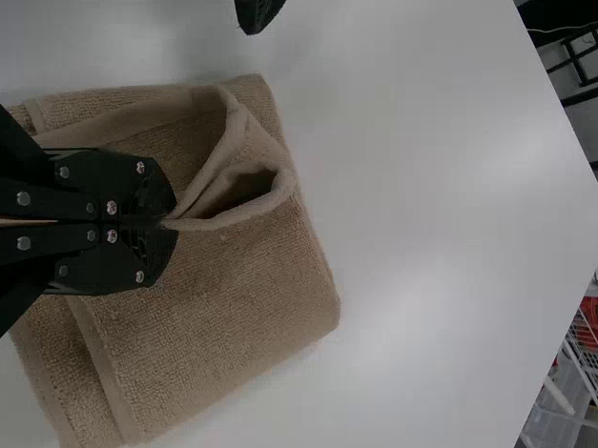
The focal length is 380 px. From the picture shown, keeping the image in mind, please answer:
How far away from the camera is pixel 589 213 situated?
57.0cm

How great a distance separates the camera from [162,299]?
0.790 feet

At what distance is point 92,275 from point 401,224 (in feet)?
0.977

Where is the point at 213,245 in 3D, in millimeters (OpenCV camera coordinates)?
(-59, 15, 261)

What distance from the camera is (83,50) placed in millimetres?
248

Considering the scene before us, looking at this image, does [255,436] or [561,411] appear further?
[561,411]

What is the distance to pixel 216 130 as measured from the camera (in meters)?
0.269

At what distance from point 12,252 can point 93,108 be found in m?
0.159

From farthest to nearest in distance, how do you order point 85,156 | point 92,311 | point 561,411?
1. point 561,411
2. point 92,311
3. point 85,156

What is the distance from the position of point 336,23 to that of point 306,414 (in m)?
0.355

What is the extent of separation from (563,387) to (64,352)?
2.060 metres

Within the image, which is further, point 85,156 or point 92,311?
point 92,311

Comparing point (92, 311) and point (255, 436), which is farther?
point (255, 436)

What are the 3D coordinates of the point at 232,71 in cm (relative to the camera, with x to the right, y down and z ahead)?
(-5.4, -12.3, 30.2)

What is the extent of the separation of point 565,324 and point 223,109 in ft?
1.704

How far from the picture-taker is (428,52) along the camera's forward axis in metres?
0.423

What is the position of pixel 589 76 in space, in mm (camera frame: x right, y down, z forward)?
(1974, -1004, 2495)

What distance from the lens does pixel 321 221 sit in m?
0.329

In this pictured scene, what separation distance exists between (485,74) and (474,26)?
0.064 meters

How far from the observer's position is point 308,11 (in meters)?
0.345

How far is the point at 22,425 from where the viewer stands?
214 millimetres

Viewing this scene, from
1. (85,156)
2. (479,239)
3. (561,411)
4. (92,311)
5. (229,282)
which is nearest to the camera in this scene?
(85,156)

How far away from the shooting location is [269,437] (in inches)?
11.18
